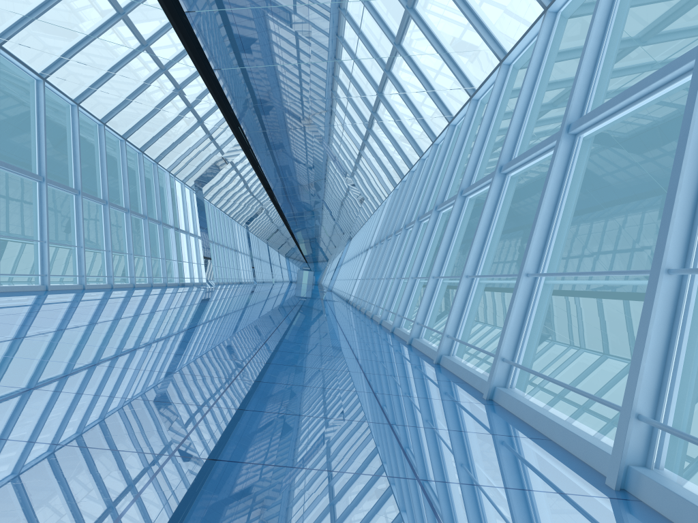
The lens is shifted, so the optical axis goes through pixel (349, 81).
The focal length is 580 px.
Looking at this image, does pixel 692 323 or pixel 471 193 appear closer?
pixel 471 193

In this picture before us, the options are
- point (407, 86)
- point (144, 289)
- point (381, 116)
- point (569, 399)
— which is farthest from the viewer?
point (569, 399)

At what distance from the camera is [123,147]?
18.8 meters

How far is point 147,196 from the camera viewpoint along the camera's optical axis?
36.1m

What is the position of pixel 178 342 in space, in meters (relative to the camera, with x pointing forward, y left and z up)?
(5.87, 1.73, -2.65)

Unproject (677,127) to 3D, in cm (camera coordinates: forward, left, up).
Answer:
(3992, -2270, -313)

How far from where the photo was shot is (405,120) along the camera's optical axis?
41.8 ft

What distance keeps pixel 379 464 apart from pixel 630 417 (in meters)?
1.14

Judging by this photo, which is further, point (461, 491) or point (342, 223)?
point (342, 223)

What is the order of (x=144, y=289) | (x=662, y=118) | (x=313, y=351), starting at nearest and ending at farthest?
(x=313, y=351)
(x=144, y=289)
(x=662, y=118)

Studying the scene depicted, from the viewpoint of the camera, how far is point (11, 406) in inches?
111

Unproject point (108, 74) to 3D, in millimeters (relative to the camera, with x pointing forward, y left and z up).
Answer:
(10847, 4516, 137)

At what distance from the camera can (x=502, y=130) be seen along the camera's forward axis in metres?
29.1

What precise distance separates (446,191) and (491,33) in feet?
12.4

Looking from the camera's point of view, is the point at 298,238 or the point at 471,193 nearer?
the point at 471,193

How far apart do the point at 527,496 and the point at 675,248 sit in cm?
136

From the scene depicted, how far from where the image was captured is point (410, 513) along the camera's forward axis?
1.99 m

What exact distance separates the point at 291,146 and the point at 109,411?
36.8 feet

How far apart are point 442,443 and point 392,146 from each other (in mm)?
12249

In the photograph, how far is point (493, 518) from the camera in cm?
202

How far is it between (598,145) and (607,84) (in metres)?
5.58

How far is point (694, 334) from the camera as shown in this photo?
3389 cm

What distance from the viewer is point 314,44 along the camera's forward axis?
8141mm
